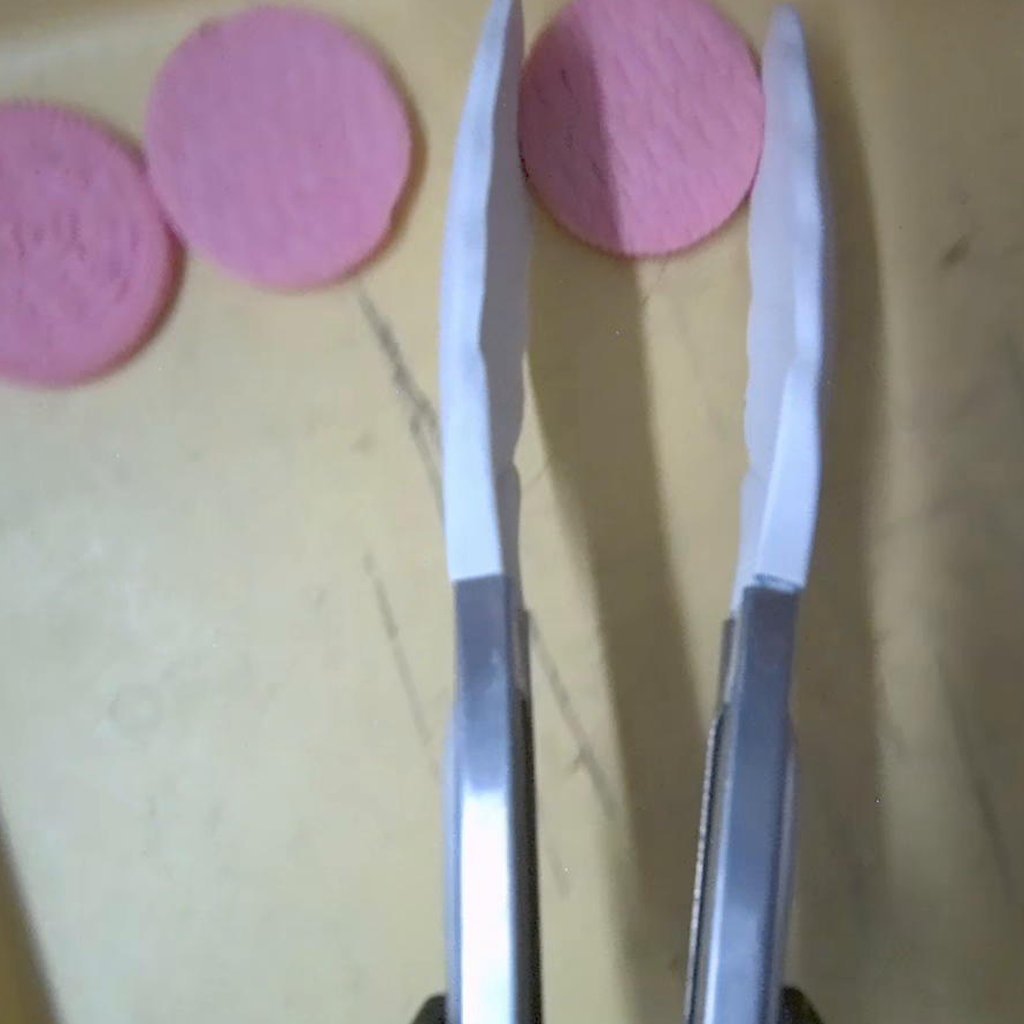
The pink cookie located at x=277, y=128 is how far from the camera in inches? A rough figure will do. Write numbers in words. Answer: Five inches.
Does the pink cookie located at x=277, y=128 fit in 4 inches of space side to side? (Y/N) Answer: Y.
